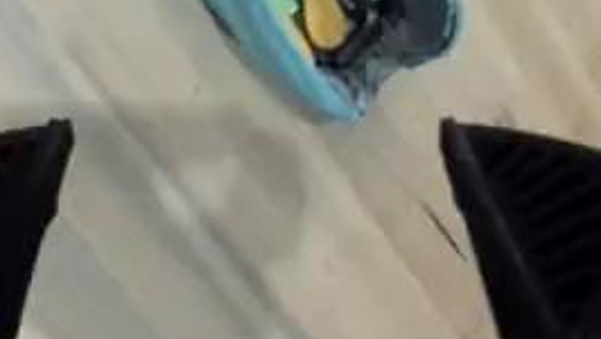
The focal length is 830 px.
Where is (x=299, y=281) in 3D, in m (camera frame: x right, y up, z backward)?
(-0.001, -0.068, -0.523)

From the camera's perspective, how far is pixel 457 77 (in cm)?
54.0

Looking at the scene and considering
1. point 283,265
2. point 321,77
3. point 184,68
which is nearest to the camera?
point 321,77

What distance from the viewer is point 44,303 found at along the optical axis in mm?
467

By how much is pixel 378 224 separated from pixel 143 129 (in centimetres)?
16.4

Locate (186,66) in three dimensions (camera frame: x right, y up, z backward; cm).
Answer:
(-6.6, 6.0, -47.3)

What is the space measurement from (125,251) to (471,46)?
254 mm

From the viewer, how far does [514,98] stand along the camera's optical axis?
55.8 centimetres

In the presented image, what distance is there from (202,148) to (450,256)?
186mm

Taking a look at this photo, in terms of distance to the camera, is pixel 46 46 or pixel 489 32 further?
pixel 489 32

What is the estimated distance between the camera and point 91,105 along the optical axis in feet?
1.501

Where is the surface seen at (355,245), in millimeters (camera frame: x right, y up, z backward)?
(34, -47, -533)

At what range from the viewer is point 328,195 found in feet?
1.708

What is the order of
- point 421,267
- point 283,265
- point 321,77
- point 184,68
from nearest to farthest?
point 321,77 < point 184,68 < point 283,265 < point 421,267

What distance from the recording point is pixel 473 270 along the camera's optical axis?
568 mm

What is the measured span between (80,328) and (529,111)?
31.9 centimetres

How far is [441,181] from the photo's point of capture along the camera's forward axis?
1.799ft

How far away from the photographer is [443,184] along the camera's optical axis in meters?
0.549

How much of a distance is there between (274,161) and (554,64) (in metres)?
0.208

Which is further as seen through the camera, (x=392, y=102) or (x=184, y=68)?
(x=392, y=102)

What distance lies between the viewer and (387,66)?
0.475 metres

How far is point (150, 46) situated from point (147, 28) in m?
0.010

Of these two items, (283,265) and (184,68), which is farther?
(283,265)
